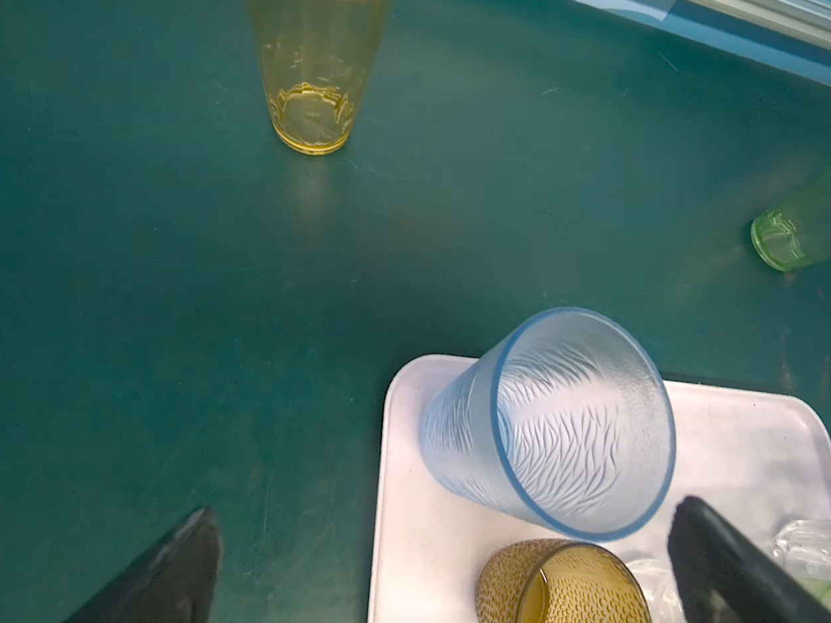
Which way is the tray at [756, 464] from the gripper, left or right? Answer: Right.
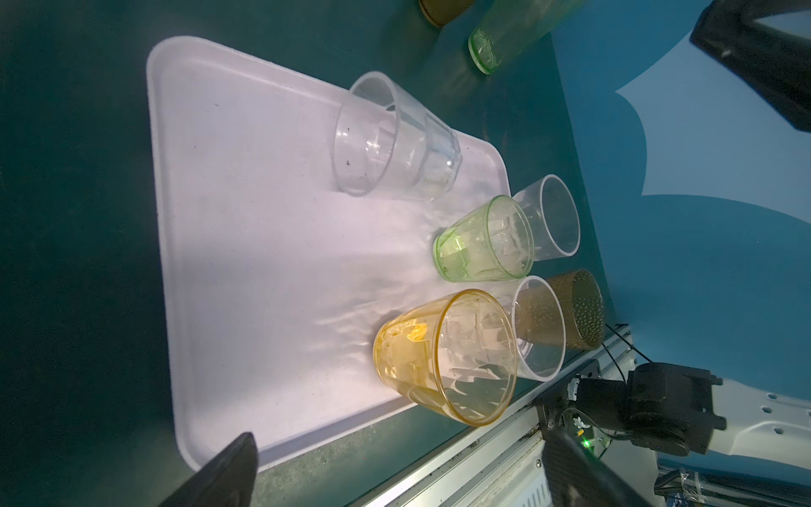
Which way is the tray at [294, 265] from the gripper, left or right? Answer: Left.
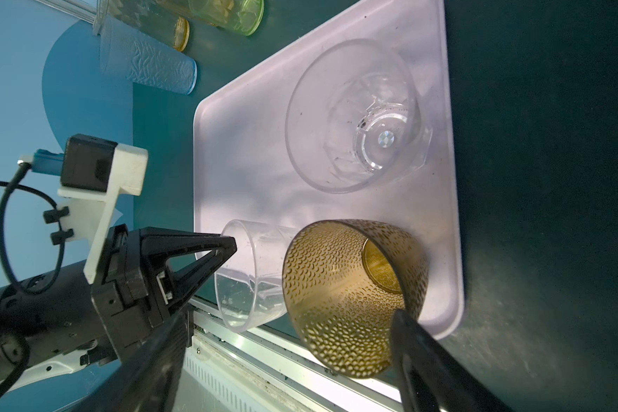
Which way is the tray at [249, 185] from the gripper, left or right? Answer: Left.
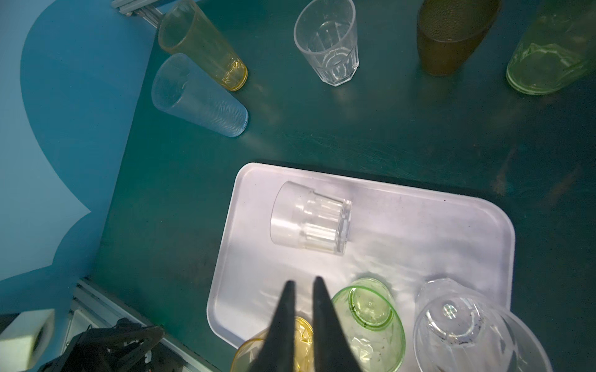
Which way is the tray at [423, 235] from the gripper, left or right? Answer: Right.
